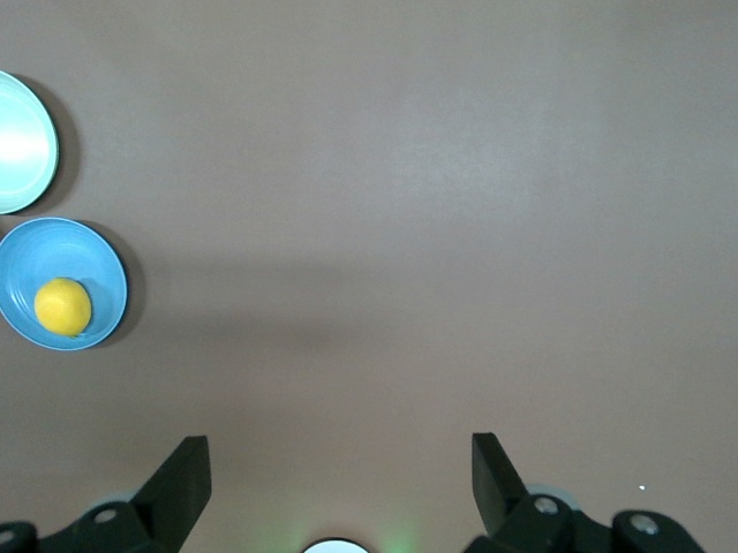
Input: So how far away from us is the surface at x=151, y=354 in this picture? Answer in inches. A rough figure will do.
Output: 27 in
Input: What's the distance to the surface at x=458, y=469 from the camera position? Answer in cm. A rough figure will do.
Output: 70 cm
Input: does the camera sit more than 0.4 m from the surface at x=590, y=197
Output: Yes
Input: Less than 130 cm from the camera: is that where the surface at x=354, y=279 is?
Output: Yes
